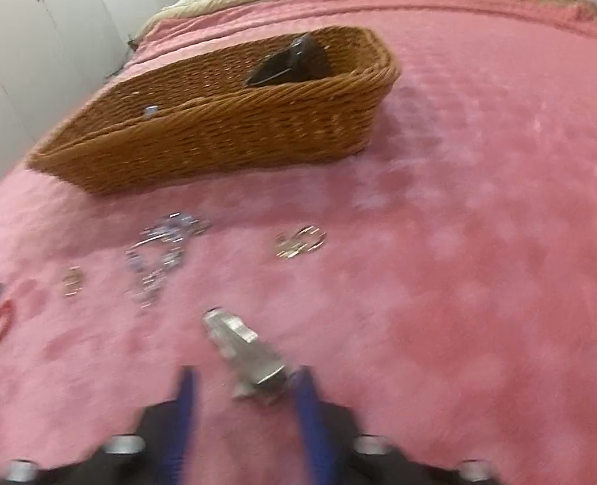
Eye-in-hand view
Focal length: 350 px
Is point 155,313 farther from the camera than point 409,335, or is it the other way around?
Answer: point 155,313
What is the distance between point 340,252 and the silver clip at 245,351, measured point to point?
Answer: 6.7 cm
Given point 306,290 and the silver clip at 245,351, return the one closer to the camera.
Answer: the silver clip at 245,351
